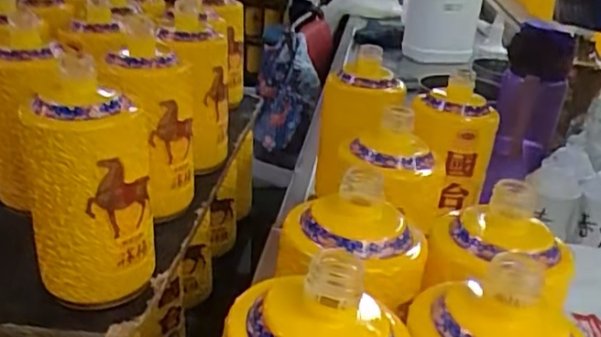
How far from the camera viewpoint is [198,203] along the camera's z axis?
628mm

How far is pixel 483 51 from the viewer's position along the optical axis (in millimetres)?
1059

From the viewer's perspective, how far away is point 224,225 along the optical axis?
33.96 inches

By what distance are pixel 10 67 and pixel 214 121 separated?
215mm

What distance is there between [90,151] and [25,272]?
0.298 meters

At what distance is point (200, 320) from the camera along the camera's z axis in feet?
2.502

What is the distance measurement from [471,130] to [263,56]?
0.761 meters

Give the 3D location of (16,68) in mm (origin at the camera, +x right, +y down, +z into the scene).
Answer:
(-245, -87, 529)

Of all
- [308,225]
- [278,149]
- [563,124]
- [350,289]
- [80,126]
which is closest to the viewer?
[350,289]

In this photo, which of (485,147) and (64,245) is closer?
(64,245)

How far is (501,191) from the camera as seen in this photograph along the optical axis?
0.371m

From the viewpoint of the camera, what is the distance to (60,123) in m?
0.410

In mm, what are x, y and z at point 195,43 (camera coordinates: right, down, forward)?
(-106, -126, 618)

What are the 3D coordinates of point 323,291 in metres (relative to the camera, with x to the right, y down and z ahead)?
(0.010, 0.052, 0.260)

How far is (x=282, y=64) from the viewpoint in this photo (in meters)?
1.197

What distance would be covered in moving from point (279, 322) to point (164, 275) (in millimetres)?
277

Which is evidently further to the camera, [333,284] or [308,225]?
[308,225]

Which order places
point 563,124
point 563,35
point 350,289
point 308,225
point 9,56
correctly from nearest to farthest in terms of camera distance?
point 350,289 → point 308,225 → point 9,56 → point 563,35 → point 563,124

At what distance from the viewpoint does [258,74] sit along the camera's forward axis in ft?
4.182

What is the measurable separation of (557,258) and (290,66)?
857 mm

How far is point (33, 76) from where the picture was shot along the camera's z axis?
52.1 centimetres

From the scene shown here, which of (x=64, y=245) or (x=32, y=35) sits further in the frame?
(x=32, y=35)

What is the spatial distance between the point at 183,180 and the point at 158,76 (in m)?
0.109
